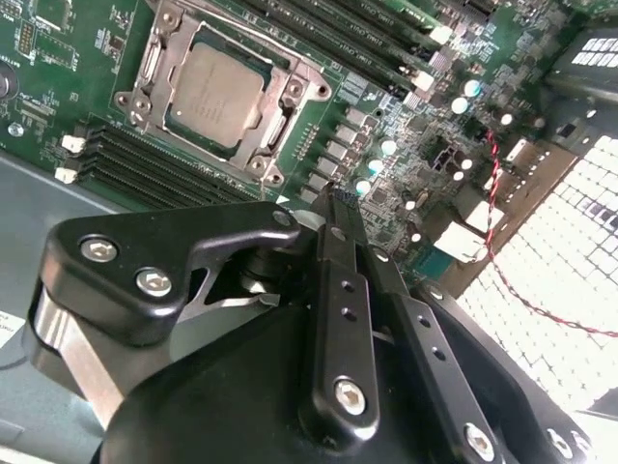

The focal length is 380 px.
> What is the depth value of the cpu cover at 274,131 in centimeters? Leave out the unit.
20.4
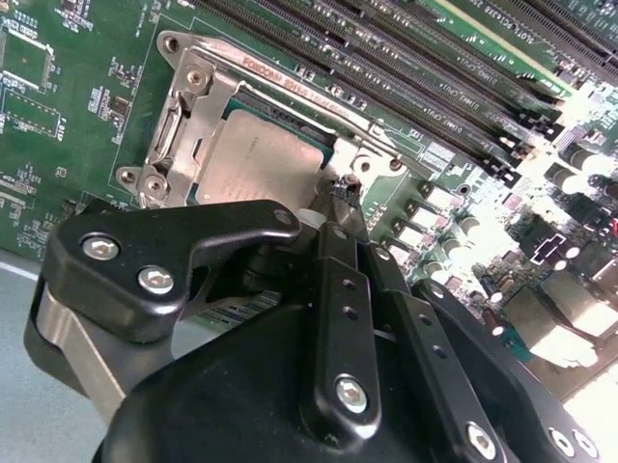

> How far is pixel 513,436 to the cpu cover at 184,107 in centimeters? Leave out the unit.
14.0
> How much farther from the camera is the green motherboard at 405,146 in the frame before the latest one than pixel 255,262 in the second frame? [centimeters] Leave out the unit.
10.1
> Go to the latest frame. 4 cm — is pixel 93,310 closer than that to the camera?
Nope.
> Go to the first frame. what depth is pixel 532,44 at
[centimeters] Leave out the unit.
18.5
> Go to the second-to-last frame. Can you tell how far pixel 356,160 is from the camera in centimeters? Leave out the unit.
21.5
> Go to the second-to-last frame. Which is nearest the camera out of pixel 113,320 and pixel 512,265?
pixel 113,320
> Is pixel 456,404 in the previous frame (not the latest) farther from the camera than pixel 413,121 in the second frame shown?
Nope.
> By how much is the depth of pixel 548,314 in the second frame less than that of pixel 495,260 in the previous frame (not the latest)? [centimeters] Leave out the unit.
3.1
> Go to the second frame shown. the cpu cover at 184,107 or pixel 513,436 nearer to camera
pixel 513,436
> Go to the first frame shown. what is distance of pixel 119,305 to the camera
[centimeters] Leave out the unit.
6.7
